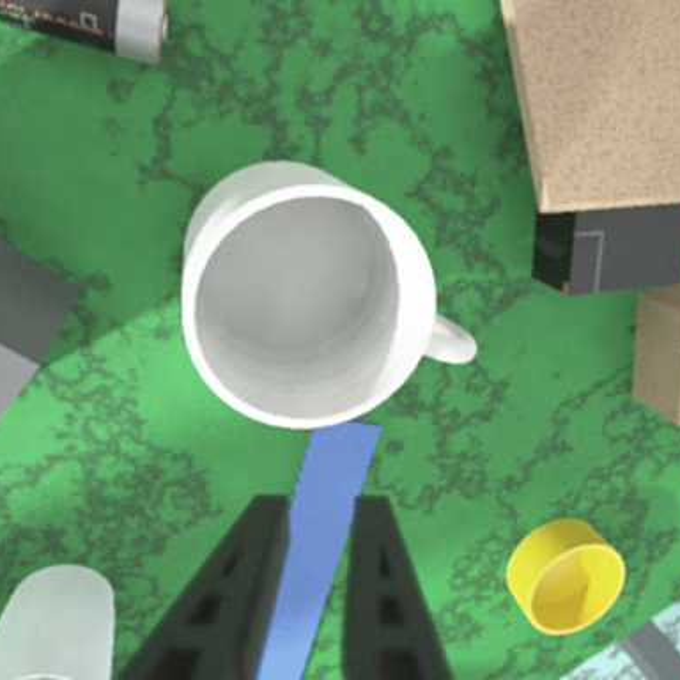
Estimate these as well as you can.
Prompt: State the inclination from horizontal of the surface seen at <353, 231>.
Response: 1°.

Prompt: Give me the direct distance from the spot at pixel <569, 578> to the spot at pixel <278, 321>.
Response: 26 cm.

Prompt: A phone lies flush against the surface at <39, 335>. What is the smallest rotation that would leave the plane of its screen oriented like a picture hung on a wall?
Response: 0°.

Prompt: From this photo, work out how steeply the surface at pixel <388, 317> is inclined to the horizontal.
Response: 90°.

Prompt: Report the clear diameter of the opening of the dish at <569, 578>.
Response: 6 cm.

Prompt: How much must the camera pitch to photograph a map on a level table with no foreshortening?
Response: 24°.

